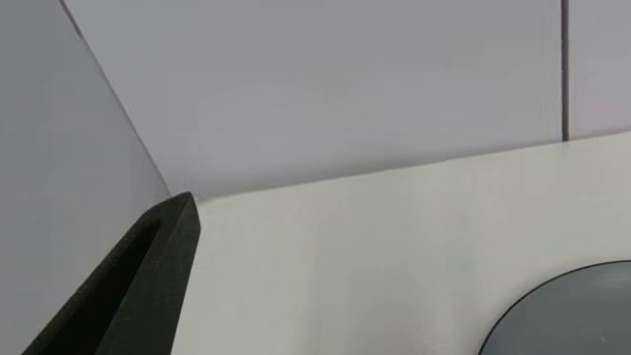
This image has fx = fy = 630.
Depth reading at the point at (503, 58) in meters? 0.540 meters
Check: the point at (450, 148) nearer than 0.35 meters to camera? no
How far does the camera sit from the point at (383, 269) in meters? 0.511 meters
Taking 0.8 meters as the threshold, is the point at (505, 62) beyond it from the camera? no
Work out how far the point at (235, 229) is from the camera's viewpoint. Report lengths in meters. 0.607 meters
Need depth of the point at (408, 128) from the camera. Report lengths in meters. 0.596 meters
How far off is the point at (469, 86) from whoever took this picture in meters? 0.562 meters
